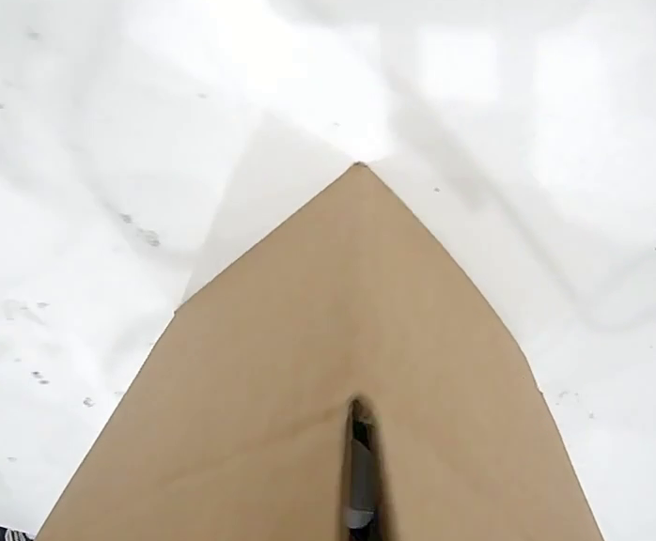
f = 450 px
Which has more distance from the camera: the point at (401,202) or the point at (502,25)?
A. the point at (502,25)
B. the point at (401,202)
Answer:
B.
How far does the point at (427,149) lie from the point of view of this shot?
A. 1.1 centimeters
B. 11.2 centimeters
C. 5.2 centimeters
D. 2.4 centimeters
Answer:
B.
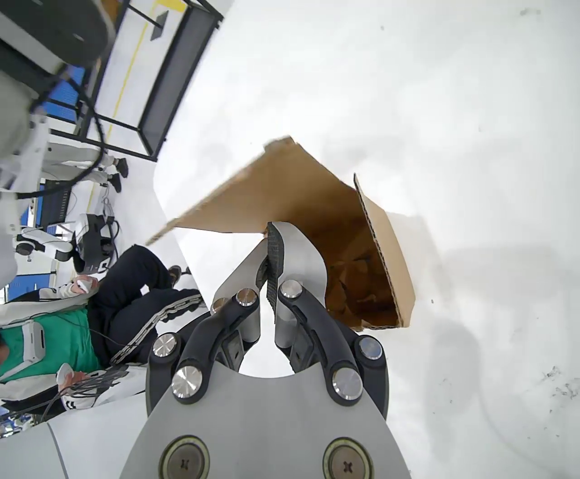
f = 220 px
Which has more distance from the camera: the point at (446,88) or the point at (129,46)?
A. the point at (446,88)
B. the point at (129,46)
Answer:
B.
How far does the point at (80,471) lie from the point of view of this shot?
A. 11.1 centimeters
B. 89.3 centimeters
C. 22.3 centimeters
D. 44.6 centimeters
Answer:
C.
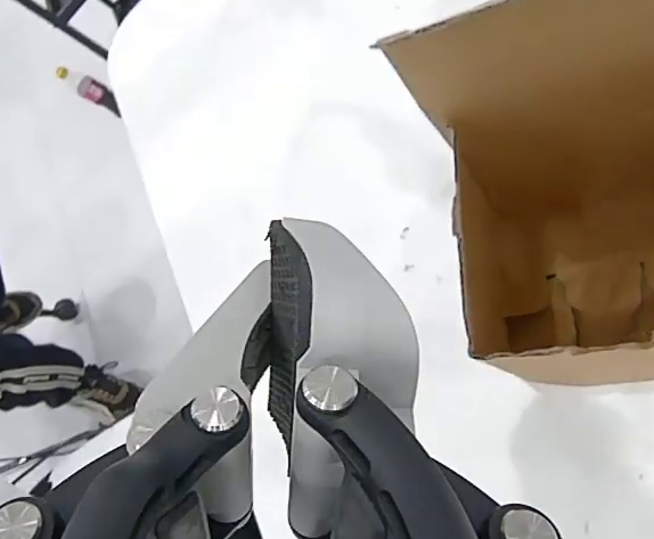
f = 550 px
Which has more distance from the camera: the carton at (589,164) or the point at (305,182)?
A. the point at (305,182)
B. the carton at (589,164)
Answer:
A.
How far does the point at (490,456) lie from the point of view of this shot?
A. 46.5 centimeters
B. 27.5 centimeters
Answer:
B.
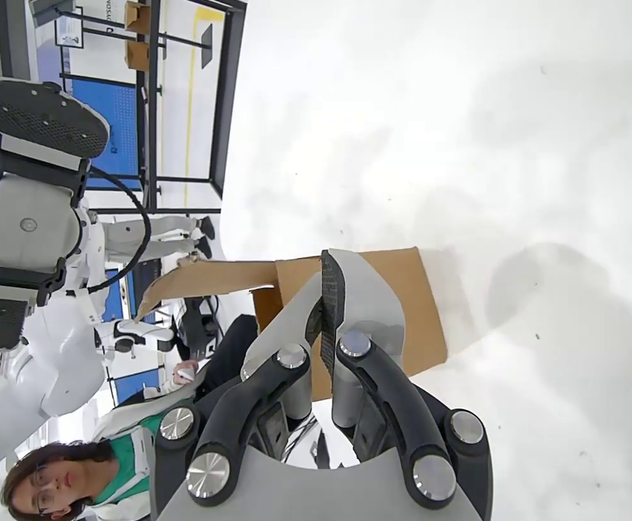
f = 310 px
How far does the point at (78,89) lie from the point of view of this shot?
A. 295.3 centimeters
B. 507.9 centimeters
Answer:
A.
